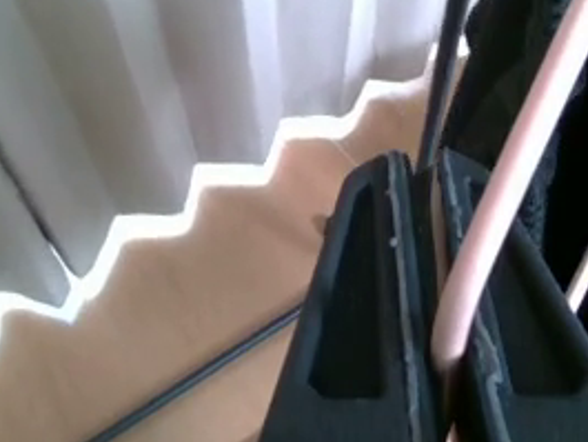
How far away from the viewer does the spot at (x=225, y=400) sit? Its depth is about 124.2 cm.
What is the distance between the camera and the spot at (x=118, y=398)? 125.9 cm or so.
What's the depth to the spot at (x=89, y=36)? Roughly 102.9 cm from the viewpoint.
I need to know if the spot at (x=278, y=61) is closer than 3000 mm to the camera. yes
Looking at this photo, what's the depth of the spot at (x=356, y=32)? Maybe 138.0 cm.
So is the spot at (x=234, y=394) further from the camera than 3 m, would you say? no
